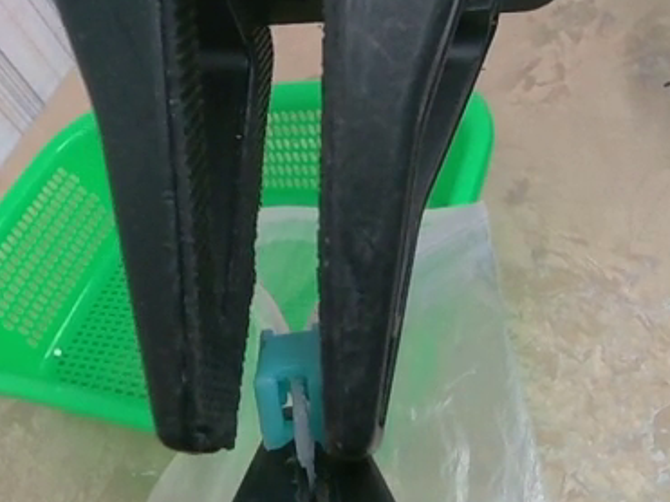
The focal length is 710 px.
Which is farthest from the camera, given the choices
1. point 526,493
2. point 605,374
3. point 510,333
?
point 510,333

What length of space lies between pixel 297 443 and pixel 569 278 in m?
0.387

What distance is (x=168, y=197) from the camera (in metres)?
0.072

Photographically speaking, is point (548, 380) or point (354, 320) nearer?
point (354, 320)

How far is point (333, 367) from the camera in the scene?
0.253ft

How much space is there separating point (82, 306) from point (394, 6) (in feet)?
1.815

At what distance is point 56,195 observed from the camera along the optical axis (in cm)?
56.7

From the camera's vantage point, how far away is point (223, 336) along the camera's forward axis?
8.4cm

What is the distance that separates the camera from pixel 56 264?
562 mm

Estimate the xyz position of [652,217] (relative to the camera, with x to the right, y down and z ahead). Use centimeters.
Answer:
(19.9, -2.1, 44.9)

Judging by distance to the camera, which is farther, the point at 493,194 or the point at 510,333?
the point at 493,194

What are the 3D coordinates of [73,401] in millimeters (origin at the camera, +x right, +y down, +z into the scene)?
(-143, 82, 383)

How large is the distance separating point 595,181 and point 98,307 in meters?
0.389

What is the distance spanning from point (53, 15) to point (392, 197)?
37.57 inches

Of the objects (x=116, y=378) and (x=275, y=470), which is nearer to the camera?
(x=275, y=470)

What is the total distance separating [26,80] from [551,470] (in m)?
0.761

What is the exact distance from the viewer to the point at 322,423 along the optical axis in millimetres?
86

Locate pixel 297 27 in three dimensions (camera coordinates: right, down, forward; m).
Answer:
(-0.041, -0.241, 0.744)

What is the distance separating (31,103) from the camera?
858mm

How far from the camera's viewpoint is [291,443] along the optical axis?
87 millimetres

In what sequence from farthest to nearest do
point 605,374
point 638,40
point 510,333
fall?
point 638,40, point 510,333, point 605,374

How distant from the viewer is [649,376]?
38.9 centimetres

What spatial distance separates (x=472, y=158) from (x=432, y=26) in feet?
1.122
